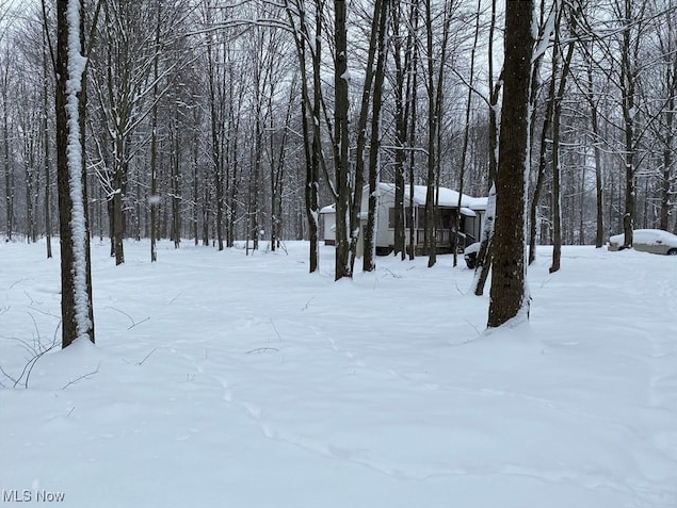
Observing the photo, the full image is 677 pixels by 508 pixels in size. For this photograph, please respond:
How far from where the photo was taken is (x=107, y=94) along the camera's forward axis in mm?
18366

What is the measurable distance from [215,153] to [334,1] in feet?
56.4

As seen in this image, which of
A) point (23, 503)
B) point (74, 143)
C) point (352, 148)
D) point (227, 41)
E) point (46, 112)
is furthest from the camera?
point (46, 112)

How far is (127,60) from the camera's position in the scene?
590 inches

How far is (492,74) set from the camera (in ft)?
37.0

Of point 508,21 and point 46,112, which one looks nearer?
point 508,21

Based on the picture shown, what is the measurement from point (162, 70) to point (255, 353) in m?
17.9

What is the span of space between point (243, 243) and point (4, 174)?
18968 mm

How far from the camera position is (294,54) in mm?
20077

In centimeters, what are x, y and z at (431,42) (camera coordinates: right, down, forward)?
(328, -750, 1580)

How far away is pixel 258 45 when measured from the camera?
2371 centimetres

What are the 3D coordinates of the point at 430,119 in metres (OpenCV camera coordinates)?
(3.50, -5.12, 17.03)

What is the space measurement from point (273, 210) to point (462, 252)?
1153 centimetres

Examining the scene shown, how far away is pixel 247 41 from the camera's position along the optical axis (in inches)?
954

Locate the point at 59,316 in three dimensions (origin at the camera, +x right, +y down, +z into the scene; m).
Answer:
(-4.34, 0.98, 6.96)

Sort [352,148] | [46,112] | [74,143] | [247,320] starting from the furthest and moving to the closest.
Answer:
[46,112], [352,148], [247,320], [74,143]

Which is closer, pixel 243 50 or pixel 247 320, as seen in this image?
pixel 247 320

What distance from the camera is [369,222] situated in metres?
15.7

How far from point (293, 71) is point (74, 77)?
20774mm

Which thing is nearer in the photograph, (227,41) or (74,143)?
(74,143)

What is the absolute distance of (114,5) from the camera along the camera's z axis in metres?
14.8

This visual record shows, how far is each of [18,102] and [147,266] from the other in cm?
2167

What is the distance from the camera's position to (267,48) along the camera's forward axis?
23973 millimetres
